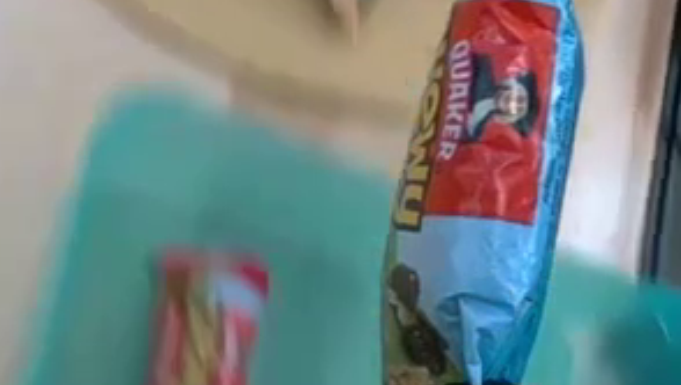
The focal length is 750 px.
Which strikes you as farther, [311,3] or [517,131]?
[311,3]

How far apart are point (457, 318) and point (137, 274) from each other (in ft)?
0.532

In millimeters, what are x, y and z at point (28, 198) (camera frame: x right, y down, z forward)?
(-97, 3, 247)

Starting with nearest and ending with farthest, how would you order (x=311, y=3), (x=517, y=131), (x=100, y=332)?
(x=517, y=131)
(x=100, y=332)
(x=311, y=3)

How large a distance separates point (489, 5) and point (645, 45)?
1.079 ft

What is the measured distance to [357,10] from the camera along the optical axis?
31.2cm

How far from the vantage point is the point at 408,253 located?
11.7 cm

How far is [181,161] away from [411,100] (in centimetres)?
11.6

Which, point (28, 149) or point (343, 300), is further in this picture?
point (343, 300)

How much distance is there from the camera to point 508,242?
4.38 inches

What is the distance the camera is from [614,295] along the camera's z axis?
1.026 feet

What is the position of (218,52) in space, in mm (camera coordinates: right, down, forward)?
(-44, -51, 292)

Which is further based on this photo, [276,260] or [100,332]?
[276,260]

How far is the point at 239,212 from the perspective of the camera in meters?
0.272

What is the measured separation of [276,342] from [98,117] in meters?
0.097

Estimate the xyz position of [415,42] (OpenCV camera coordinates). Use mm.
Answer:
(34, -66, 343)

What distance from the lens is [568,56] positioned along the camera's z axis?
0.125 m

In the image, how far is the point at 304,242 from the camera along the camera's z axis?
0.283 meters

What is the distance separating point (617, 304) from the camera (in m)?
0.319

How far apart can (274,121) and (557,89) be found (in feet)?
0.602

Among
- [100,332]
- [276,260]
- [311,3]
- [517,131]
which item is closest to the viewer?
[517,131]

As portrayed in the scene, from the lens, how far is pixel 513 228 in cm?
11.2

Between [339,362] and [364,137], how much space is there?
9.5 cm
